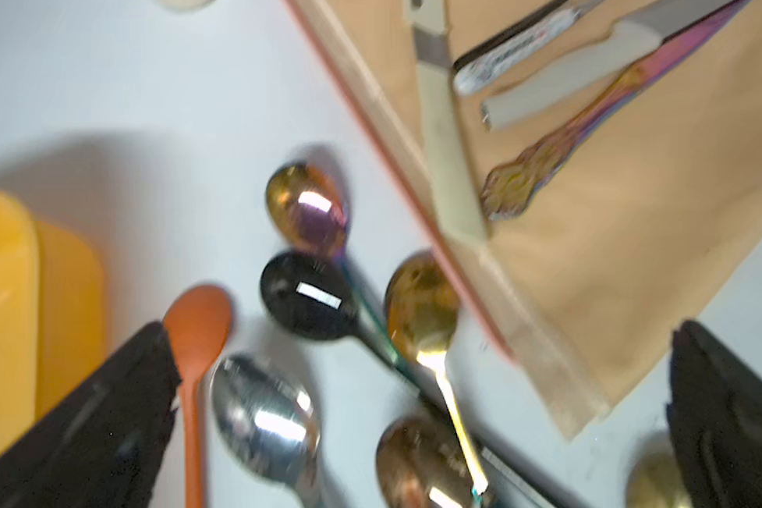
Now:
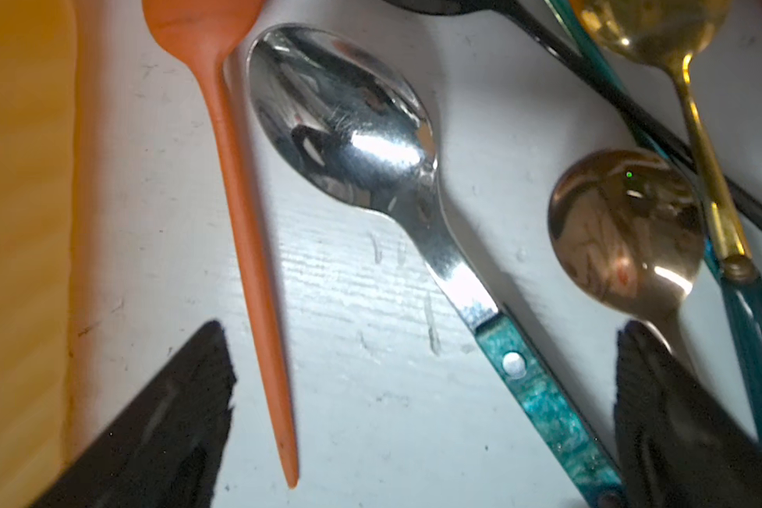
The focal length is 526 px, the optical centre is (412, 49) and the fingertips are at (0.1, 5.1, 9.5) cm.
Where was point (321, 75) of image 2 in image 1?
[254, 385]
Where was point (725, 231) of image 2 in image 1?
[474, 470]
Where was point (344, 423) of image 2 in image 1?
out of view
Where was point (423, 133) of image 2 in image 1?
[309, 419]
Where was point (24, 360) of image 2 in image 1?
out of view
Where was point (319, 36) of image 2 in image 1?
[253, 360]
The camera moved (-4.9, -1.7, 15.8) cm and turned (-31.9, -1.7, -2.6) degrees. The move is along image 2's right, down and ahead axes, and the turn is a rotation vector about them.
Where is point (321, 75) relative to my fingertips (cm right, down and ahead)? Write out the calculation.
In image 1: (254, 385)
Lens distortion: small, but non-square pixels can throw off triangulation
Estimated depth ≈ 14.2 cm
Right of the camera = (x − centre x) × depth / focal length = (321 − 412) × 14.2 / 526 = -2.5 cm
Down from the camera = (y − centre y) × depth / focal length = (75 − 49) × 14.2 / 526 = 0.7 cm
From the fingertips = (right, down, depth) − fingertips = (-2.5, 0.7, 14.2) − (0.1, 5.1, 9.5) = (-2.6, -4.4, 4.7) cm
Would the fingertips close on that exact spot? no
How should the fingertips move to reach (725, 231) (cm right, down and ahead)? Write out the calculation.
In image 1: (474, 470)
Lens distortion: small
Corrected for the turn = (474, 470) rotated by (31.9, 1.7, 2.6) degrees = (466, 114)
Shift in x = 466 − 725 = -259 px
Pixels from centre = 466 − 412 = 54 px
Depth = (focal length × move right − pixels from centre × move ahead) / shift = (526 × (-4.9) − 54 × 15.8) / (-259) = (-2577.4 − 853.2) / (-259) = -3430.6 / (-259) = 13.2 cm
Right of the camera ≈ 7.9 cm
Down from the camera ≈ 4.3 cm
From the fingertips = (right, down, depth) − fingertips = (7.9, 4.3, 13.2) − (0.1, 5.1, 9.5) = (7.8, -0.8, 3.7) cm
Would the fingertips close on that exact spot? no
